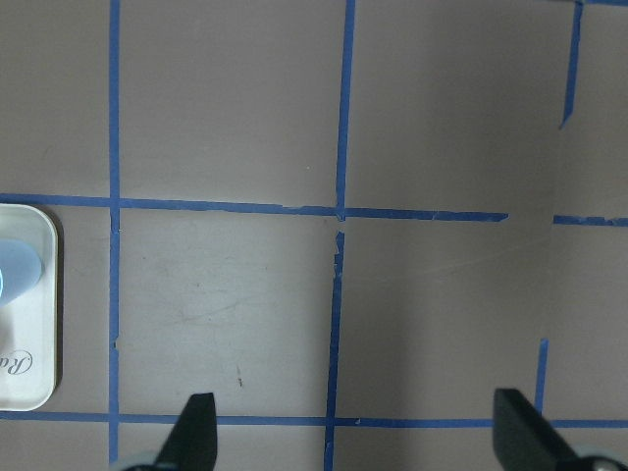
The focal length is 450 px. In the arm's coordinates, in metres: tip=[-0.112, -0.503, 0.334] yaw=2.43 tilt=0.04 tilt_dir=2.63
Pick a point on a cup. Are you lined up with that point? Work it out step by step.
Cup: pixel (21, 264)
Where the gripper would land: (314, 259)
Gap right in the image: about -0.298 m
Gap up in the image: about 0.004 m
Image right, in the arm's axes = (cos(yaw), sin(yaw)) = (cos(2.43), sin(2.43)) = (-0.757, 0.653)
Image up, in the arm's axes = (-sin(yaw), cos(yaw)) = (-0.653, -0.757)
Move = gap right * image right + gap up * image up = -0.298 * (-0.757, 0.653) + 0.004 * (-0.653, -0.757) = (0.223, -0.198) m
New position = tip + move = (-0.112, -0.503) + (0.223, -0.198) = (0.111, -0.701) m
Distance to move = sqrt(0.223^2 + (-0.198)^2) = 0.298 m
Lined up (within 0.02 m)? 0.298 >= 0.02, so no
